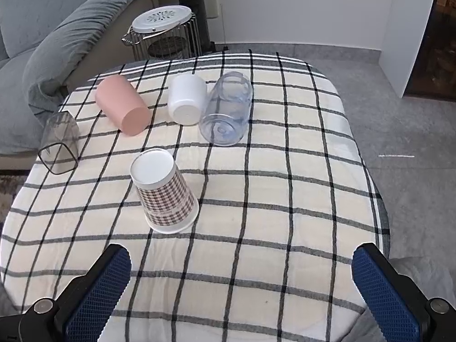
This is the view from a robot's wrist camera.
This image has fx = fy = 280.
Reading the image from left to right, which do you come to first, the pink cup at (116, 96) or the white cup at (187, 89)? the pink cup
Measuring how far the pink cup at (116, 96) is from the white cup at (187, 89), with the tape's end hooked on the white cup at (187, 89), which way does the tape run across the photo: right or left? left
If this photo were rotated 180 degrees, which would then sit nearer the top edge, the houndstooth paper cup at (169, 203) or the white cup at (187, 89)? the houndstooth paper cup
